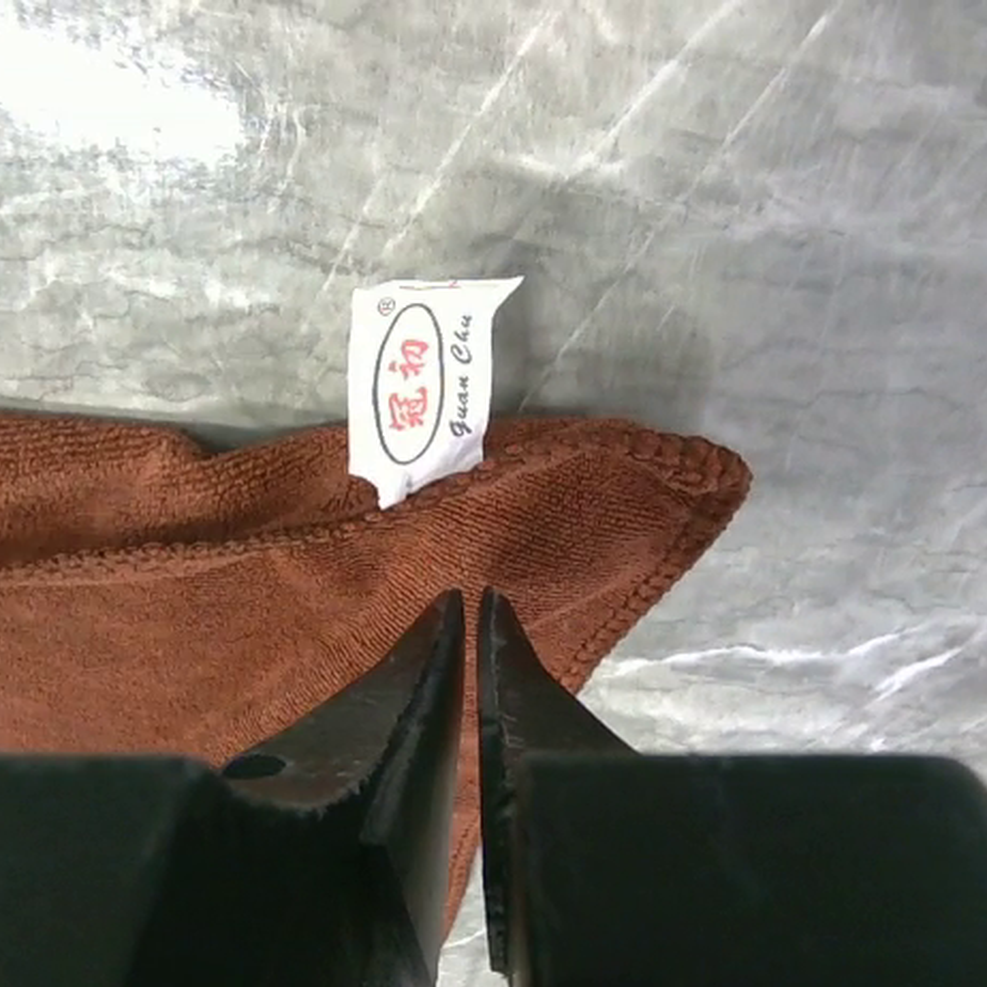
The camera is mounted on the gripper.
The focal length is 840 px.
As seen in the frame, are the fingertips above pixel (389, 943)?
yes
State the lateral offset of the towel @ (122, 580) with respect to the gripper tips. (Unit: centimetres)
left: 7.2 centimetres
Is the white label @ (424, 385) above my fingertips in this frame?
yes
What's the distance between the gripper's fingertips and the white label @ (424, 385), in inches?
1.6 inches
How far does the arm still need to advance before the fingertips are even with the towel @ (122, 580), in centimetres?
1.6 centimetres
